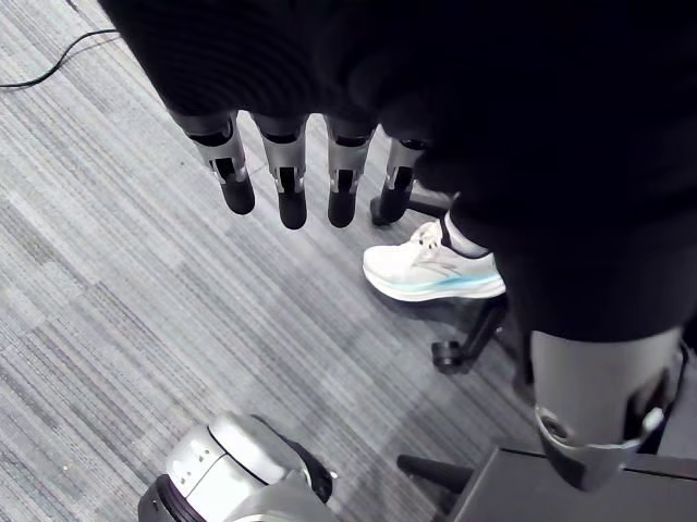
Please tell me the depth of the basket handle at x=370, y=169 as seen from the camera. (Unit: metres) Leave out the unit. Basket handle not visible.
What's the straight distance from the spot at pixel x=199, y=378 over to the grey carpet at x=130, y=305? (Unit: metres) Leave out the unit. 0.172
